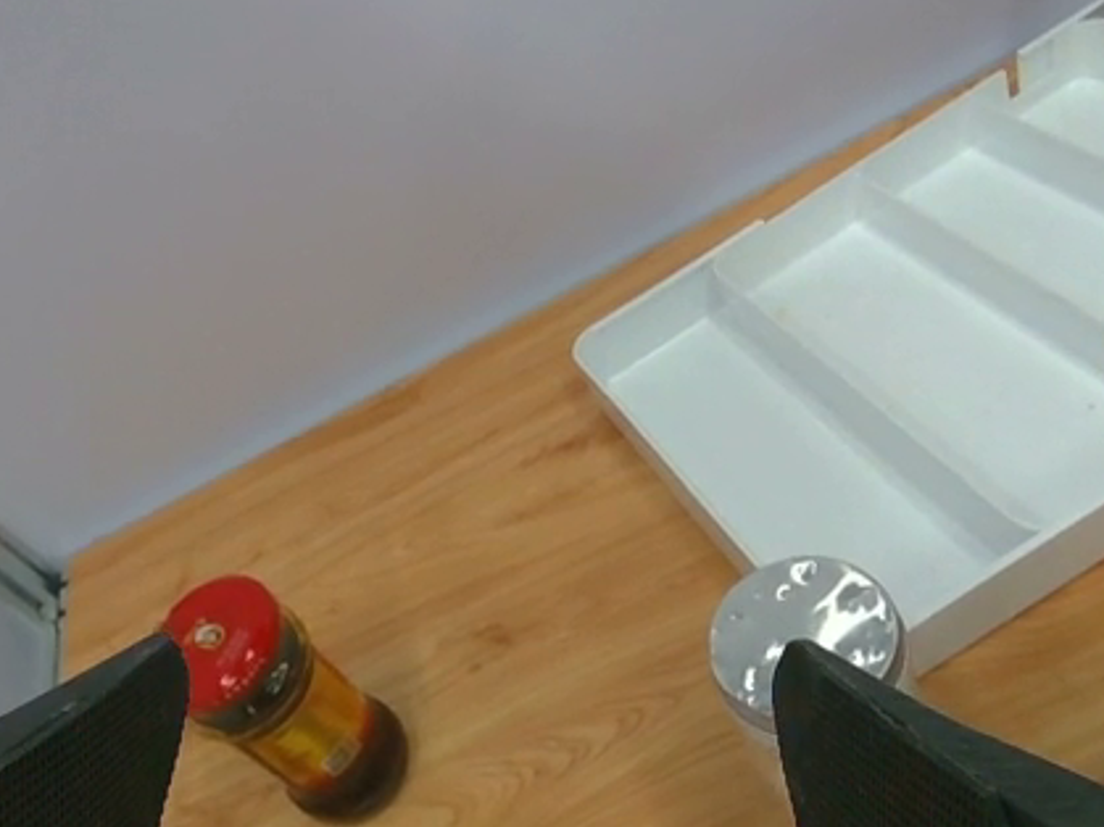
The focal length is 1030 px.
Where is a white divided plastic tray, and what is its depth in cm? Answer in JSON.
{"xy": [939, 377], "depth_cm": 52.0}
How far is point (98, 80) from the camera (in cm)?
55.8
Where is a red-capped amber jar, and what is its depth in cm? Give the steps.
Position in the image: (267, 693)
Opposite edges: (239, 746), (324, 660)
Apparent span = √((324 − 239)² + (746 − 660)²) = 121 px
True span ≈ 5.2 cm
Distance from the camera = focal length × true span / apparent span = 1030 × 5.2 / 121 = 44.3 cm
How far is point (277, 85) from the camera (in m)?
0.583
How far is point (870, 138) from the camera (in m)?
0.661
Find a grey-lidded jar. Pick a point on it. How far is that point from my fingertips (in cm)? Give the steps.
Where the fingertips would meet: pixel (478, 671), depth ≈ 14.9 cm
Grey-lidded jar: pixel (828, 601), depth ≈ 30.9 cm
Ahead = object depth − fingertip depth = 30.9 − 14.9 = 16.0 cm
Right of the fingertips ≈ 10.4 cm
Down from the fingertips ≈ 0.1 cm
Straight-line distance = √(ahead² + right² + down²) = √(16.0² + 10.4² + 0.1²) = 19.1 cm
